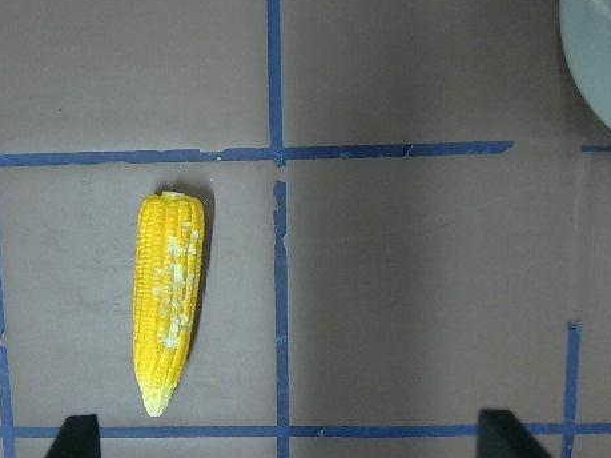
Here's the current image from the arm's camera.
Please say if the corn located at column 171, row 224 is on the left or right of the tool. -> left
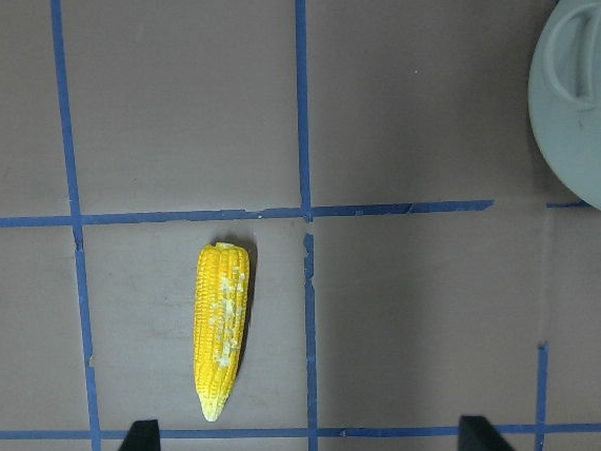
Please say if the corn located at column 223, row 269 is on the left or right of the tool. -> left
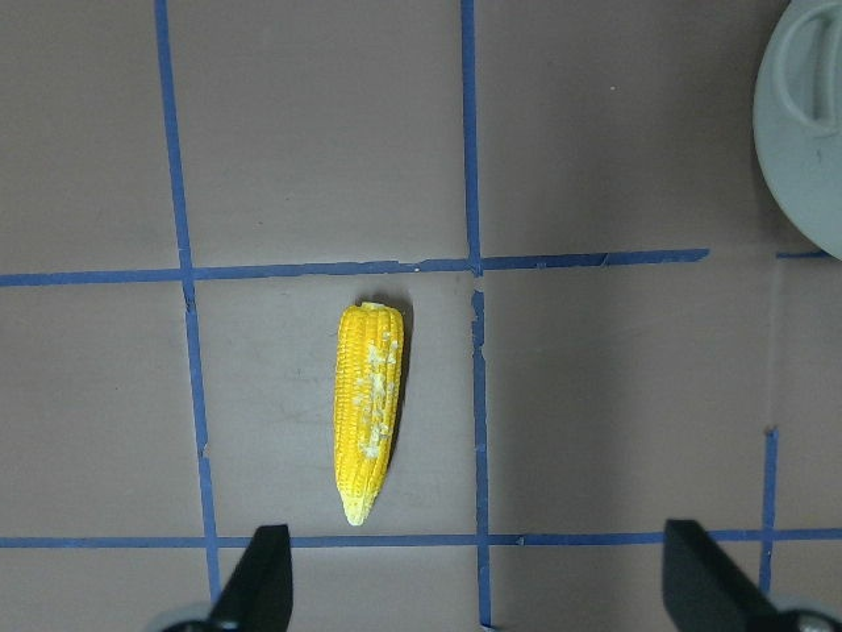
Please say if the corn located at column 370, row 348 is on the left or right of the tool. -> left
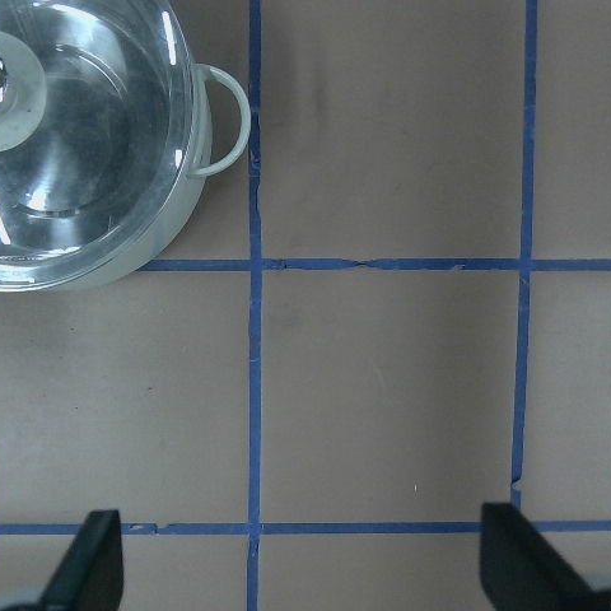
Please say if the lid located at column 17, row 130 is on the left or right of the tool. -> left
